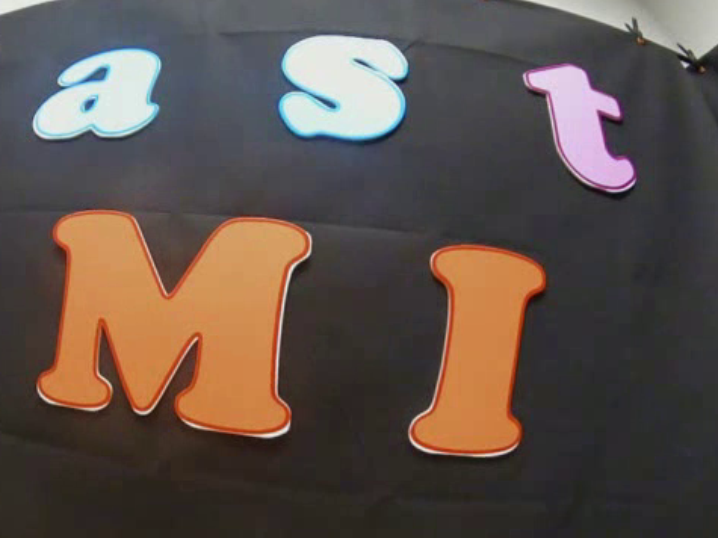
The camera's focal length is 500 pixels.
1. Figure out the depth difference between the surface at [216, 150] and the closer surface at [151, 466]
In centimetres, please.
Looks like 11.6 cm.
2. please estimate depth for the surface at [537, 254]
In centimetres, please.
64.2 cm.
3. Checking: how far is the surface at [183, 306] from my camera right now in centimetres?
It's about 57.7 cm away.
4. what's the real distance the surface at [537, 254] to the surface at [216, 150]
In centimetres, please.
It comes to 46.6 cm.
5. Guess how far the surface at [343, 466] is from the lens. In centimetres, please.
Depth: 55.4 cm.
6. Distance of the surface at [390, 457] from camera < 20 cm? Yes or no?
No
